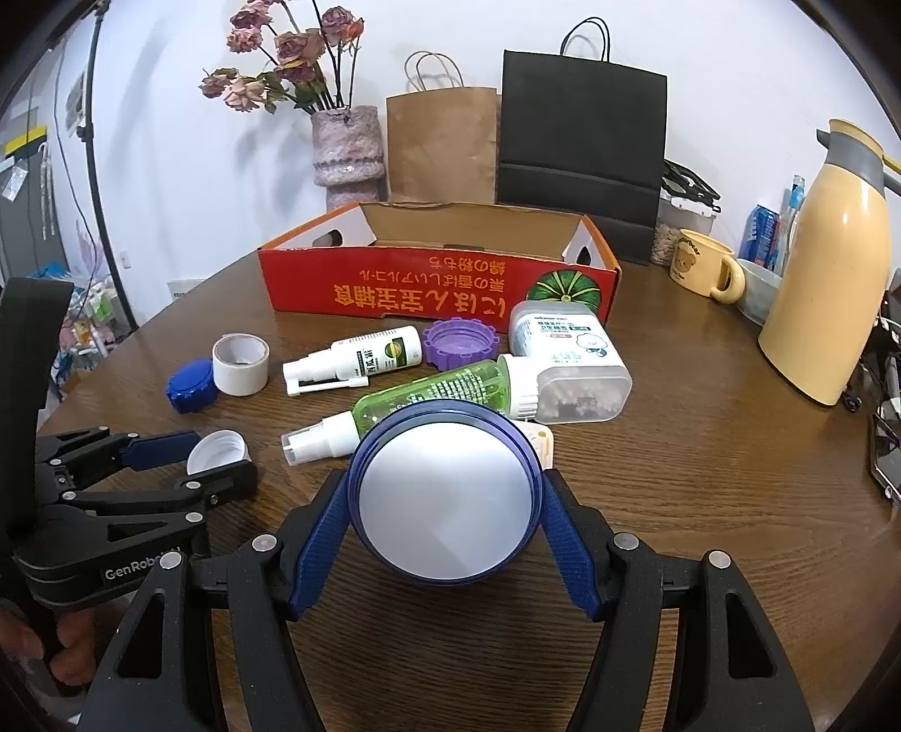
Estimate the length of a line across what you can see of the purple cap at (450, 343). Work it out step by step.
True size ≈ 5.4 cm
Opposite edges: (424, 350), (495, 332)
Size in pixels = √((495 - 424)² + (350 - 332)²) = 73 px
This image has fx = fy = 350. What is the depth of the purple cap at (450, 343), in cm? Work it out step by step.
Distance from the camera = focal length · true size / size in pixels = 350 · 5.4 / 73 = 25.9 cm
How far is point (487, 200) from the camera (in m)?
0.514
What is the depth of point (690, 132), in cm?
37.5
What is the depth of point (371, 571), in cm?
13.6
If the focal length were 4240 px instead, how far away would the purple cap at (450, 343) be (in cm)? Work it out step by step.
Distance from the camera = focal length · true size / size in pixels = 4240 · 5.4 / 73 = 313.6 cm
